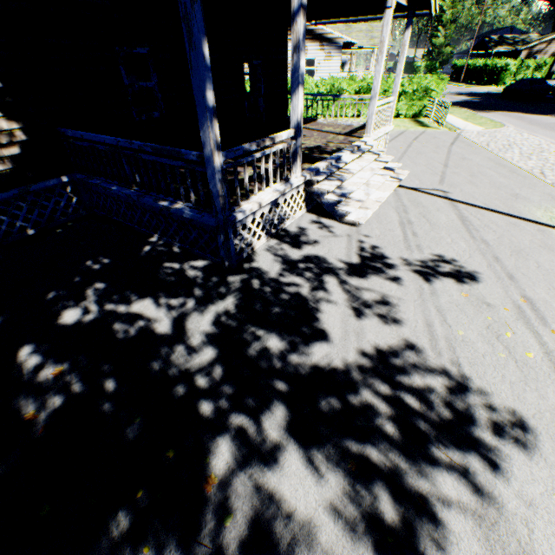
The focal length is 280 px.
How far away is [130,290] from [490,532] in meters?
5.49

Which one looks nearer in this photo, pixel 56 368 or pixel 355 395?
pixel 355 395

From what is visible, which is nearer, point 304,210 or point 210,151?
point 210,151

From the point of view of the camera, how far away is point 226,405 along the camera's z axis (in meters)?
3.26

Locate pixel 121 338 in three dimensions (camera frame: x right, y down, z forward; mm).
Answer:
(-2294, 901, 4090)

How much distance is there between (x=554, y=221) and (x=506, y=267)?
305cm

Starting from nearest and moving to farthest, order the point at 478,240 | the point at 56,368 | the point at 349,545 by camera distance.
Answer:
the point at 349,545
the point at 56,368
the point at 478,240

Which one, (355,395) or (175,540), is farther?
(355,395)

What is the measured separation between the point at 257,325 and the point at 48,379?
2.80 metres

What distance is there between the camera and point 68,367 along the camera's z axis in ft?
12.2

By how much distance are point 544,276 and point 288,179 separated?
5238 millimetres

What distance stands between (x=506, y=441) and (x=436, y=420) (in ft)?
2.19

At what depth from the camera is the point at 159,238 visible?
6363 mm

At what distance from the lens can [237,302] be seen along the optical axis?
4676 mm

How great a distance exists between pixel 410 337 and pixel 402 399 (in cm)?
102

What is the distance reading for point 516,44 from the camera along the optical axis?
171 ft

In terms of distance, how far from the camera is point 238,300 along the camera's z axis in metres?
4.71

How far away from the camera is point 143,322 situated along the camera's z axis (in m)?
4.35

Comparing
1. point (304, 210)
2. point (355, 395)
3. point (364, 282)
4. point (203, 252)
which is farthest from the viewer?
point (304, 210)

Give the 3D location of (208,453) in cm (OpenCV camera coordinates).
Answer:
(-71, 182, 286)

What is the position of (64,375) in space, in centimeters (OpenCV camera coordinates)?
(-278, 127, 362)

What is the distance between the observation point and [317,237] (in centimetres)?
638

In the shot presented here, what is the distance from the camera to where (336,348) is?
3.89 m
